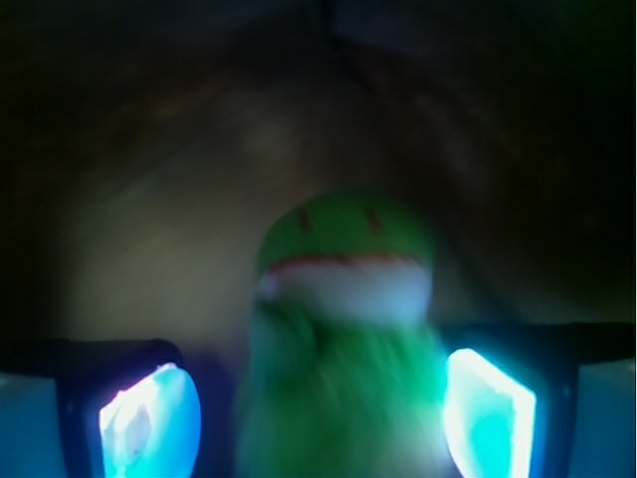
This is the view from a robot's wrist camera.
pixel x=464, y=179 depth (from camera): 9.2 centimetres
distance from camera to pixel x=350, y=136: 9.6 centimetres
camera-to-pixel x=103, y=227 distance: 9.7 centimetres
pixel x=208, y=165 z distance from camera: 9.7 centimetres
pixel x=135, y=335 depth from viewpoint: 9.3 centimetres
pixel x=130, y=115 ↔ pixel x=103, y=227 distance: 3.7 centimetres
pixel x=116, y=85 distance from viewpoint: 10.3 centimetres
depth of pixel x=130, y=115: 10.1 centimetres
